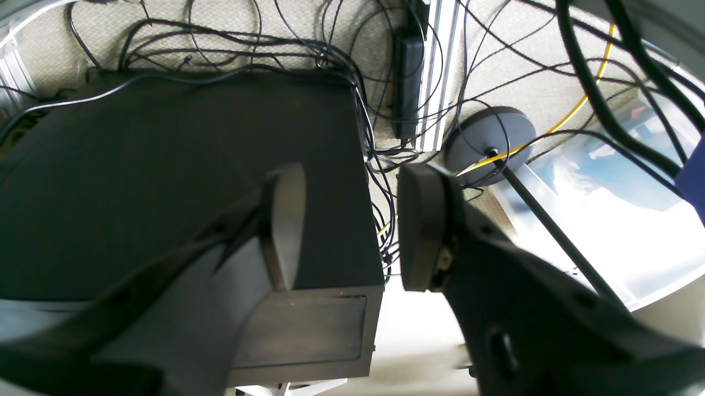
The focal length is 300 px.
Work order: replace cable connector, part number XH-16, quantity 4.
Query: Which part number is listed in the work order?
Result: The part number listed is XH-16.
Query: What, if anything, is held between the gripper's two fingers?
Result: Nothing.
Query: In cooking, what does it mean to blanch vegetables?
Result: It means to boil them briefly and then cool them quickly, usually in ice water.
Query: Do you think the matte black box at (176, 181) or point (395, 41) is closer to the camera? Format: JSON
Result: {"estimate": "matte black box at (176, 181)"}
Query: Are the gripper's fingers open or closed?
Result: Open.
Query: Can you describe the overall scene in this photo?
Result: A large black box-shaped object sits on the left, with many thin, tangled cables running around it over a light surface. On the right there are thicker dark cables, a yellow cable, a round dark base with a rod and a translucent plastic container. Two blurry dark gripper fingers reach in from the bottom of the view.
